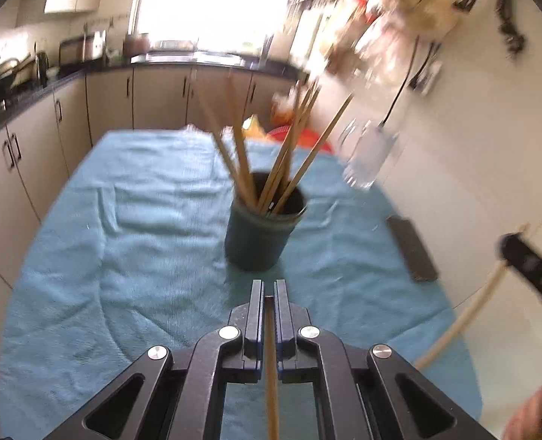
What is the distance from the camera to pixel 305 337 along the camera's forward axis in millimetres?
73

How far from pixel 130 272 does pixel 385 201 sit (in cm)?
54.9

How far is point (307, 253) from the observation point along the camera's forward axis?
337 mm

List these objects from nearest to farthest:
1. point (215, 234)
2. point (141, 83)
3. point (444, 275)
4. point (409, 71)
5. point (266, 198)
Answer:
1. point (266, 198)
2. point (215, 234)
3. point (444, 275)
4. point (409, 71)
5. point (141, 83)

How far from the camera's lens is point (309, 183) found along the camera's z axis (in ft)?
1.569

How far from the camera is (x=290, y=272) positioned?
30.4cm

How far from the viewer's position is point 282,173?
0.881 feet

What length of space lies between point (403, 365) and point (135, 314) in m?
0.248

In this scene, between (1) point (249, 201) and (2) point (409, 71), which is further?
(2) point (409, 71)

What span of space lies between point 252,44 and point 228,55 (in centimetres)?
25.2

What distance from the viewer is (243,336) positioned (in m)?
0.077

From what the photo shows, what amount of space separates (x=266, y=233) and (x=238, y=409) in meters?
0.183

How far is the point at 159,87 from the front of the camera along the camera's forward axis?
1118 mm

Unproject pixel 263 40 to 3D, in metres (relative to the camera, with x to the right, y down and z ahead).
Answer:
(-0.054, -1.415, 1.419)

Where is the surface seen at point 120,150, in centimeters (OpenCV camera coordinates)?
(-32.1, -15.1, 40.2)

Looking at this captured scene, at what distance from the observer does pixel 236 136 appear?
23.5 cm

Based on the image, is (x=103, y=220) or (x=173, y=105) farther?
(x=173, y=105)

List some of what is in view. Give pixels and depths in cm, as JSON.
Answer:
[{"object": "dark teal cup", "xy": [258, 236], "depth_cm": 24.1}]
